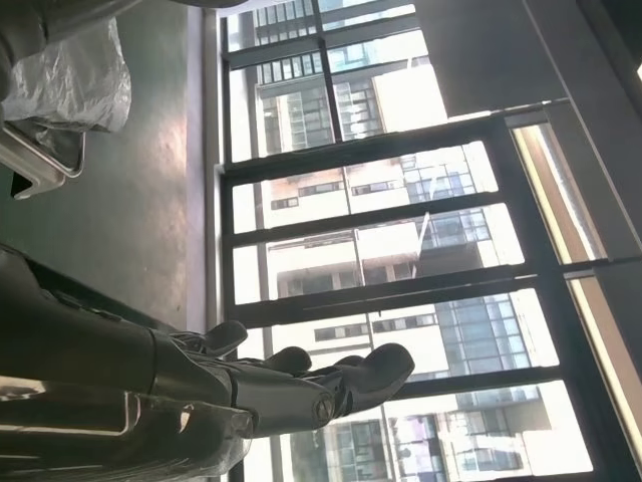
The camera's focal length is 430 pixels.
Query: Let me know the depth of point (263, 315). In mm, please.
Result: 2967
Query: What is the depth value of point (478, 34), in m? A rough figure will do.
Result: 3.02
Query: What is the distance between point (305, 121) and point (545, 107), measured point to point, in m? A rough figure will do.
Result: 1.64
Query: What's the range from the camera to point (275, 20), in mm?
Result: 3545
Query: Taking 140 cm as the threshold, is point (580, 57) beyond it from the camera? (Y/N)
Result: Y
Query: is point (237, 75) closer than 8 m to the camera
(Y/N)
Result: Y
